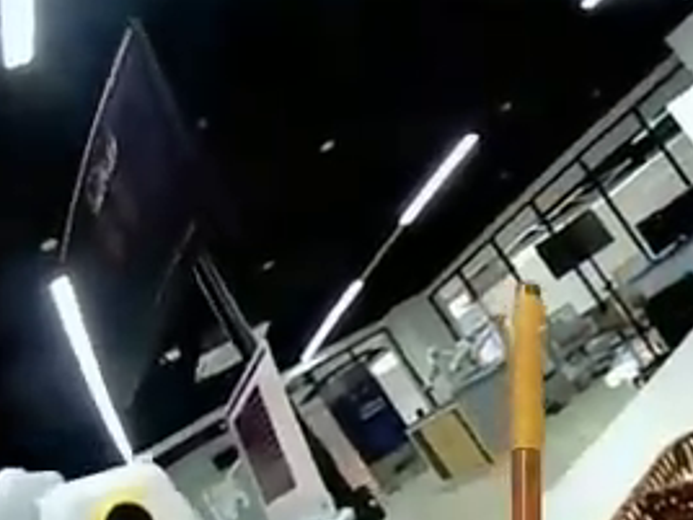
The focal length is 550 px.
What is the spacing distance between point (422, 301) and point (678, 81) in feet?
12.01

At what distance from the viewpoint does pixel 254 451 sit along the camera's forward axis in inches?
34.36

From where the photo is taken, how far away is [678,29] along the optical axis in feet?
14.37

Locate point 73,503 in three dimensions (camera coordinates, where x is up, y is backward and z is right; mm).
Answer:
(-76, -160, -101)

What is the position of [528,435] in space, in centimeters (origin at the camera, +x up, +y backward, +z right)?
(-4.0, -11.5, 4.1)

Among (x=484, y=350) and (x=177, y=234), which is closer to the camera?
(x=177, y=234)

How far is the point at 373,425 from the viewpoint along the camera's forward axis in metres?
5.95

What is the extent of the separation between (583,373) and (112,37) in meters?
4.84

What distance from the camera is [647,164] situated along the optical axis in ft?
16.46

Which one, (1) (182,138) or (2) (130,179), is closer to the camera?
(1) (182,138)

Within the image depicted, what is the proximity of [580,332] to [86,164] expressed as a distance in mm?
5038

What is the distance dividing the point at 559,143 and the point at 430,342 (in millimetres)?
2586

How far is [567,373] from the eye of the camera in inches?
197.60

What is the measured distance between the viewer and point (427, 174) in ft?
16.52

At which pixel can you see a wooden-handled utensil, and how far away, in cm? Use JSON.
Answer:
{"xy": [526, 495], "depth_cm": 10.1}

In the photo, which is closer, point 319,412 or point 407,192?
point 407,192

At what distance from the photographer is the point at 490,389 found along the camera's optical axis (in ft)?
15.75

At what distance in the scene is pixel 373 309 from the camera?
6.23 metres
